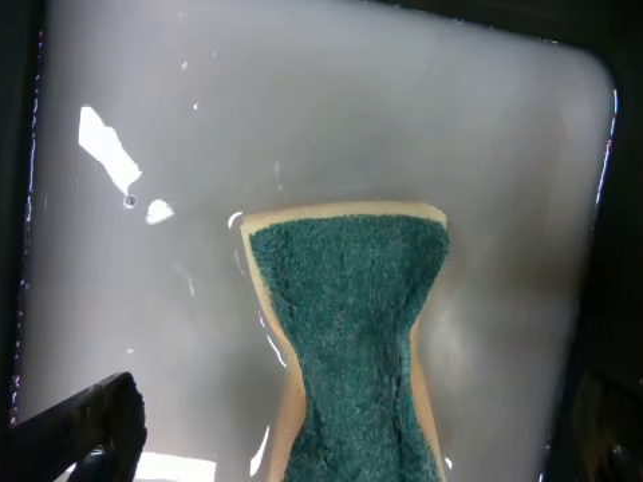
the green-topped sponge at pixel (352, 335) from gripper fingertips: 21 mm
